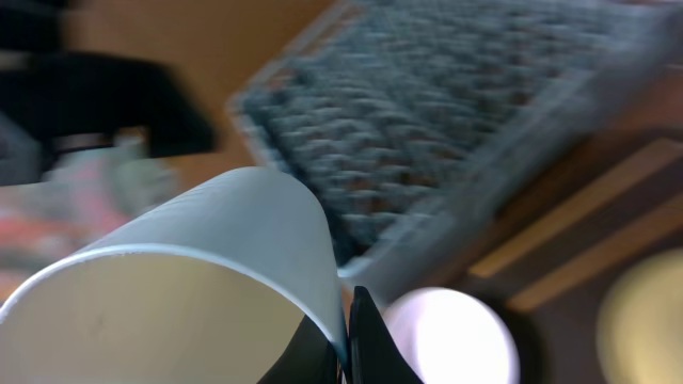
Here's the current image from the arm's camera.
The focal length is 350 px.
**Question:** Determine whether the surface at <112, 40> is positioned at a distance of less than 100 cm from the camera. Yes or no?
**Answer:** Yes.

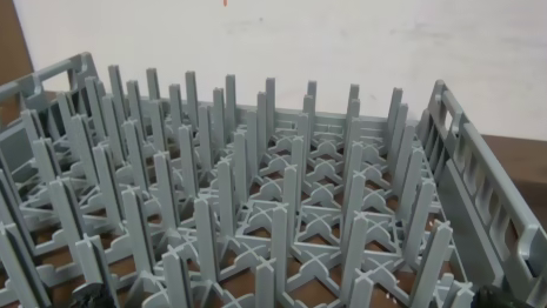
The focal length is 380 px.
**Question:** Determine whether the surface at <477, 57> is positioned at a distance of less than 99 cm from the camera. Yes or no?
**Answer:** Yes.

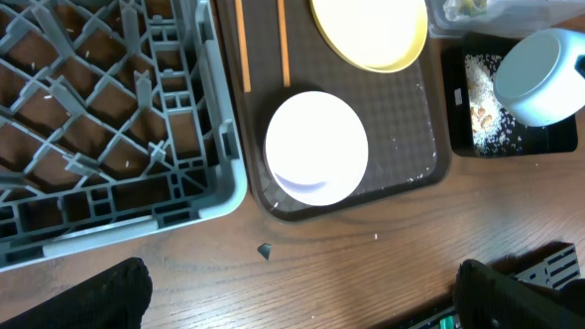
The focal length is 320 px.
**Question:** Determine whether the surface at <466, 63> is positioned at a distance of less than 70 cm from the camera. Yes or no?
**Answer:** Yes.

